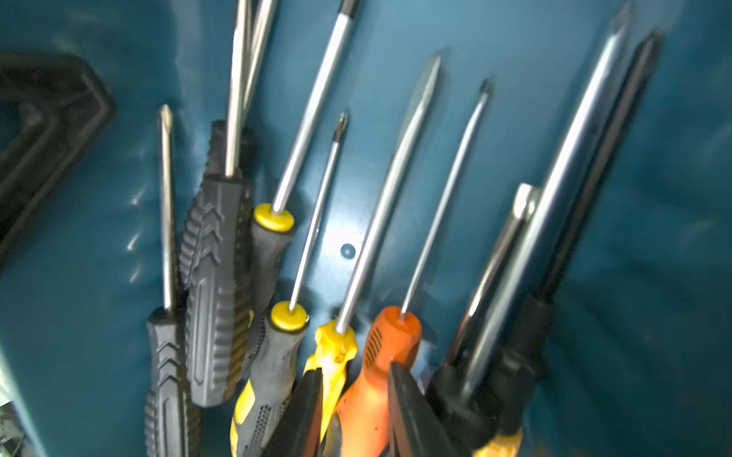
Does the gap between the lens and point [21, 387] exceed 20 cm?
no
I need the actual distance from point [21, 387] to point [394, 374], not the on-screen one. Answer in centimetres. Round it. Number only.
12
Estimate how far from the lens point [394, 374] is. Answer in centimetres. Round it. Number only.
9
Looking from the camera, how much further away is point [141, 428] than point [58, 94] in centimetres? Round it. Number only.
5
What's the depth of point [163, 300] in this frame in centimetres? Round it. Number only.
11
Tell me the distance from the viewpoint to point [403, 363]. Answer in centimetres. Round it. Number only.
10
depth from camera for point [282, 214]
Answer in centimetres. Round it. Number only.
10
